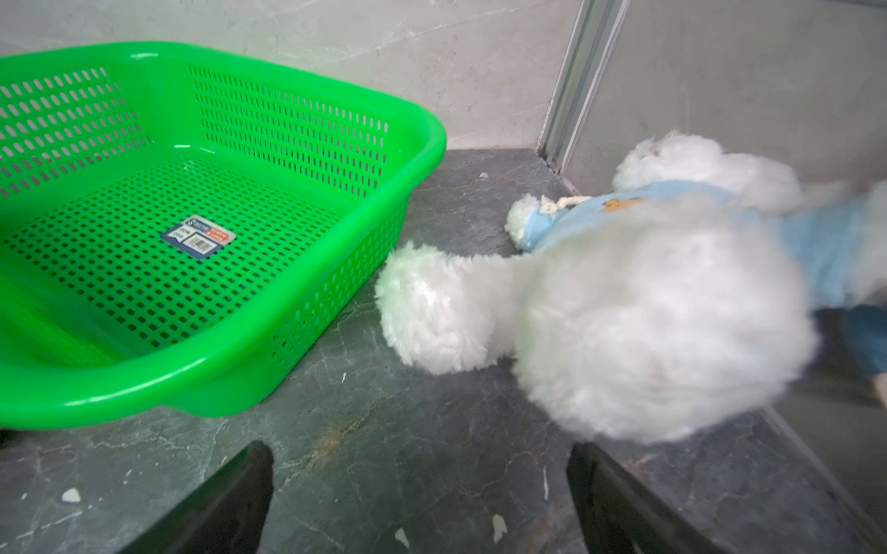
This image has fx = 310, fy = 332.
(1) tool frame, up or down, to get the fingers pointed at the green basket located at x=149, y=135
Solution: up
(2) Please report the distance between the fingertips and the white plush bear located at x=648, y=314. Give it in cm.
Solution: 7.1
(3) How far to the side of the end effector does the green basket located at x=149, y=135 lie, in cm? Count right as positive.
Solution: -28.9
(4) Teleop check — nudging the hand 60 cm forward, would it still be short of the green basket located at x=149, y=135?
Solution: no
